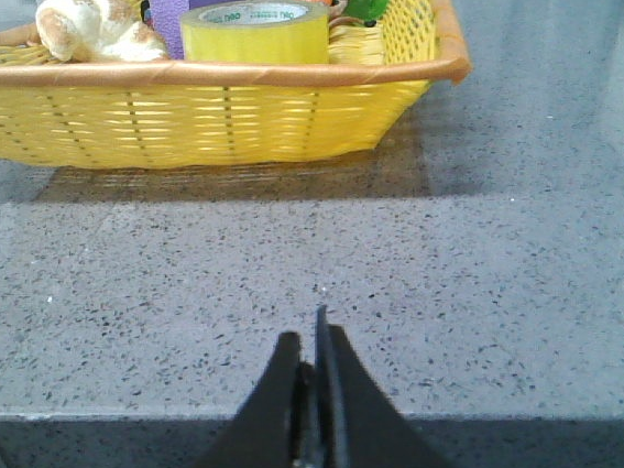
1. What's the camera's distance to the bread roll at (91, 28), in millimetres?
388 mm
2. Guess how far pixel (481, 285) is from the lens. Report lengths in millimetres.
223 mm
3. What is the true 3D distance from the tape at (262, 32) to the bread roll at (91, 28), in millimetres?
130 mm
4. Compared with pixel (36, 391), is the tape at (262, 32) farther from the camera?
Yep
